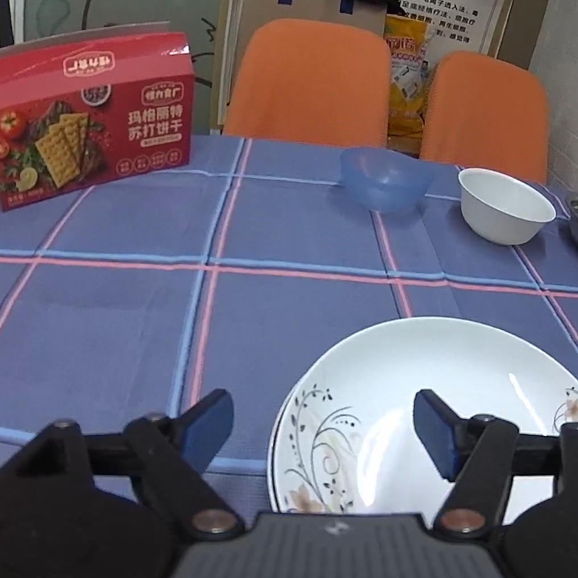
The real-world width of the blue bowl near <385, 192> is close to 8.8 centimeters.
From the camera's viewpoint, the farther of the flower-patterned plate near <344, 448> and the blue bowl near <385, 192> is the blue bowl.
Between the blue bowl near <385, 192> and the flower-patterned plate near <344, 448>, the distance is 26.8 centimeters.
